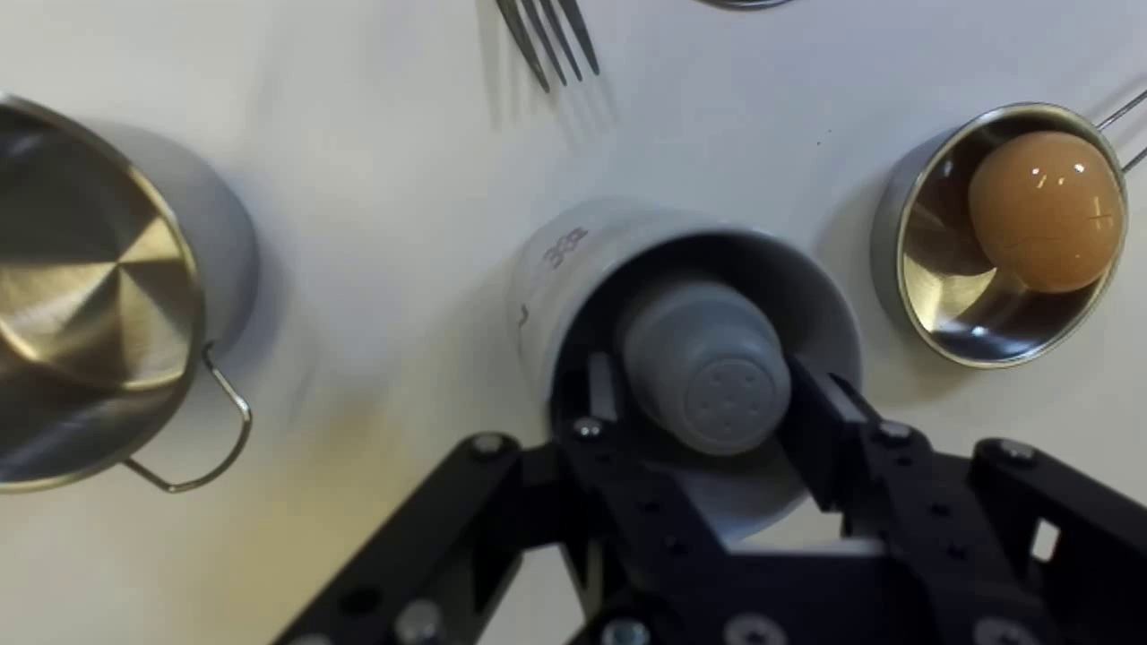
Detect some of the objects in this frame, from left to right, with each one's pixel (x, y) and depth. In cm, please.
1. small metal cup: [932, 275]; 25.8 cm
2. brown egg: [1046, 209]; 22.7 cm

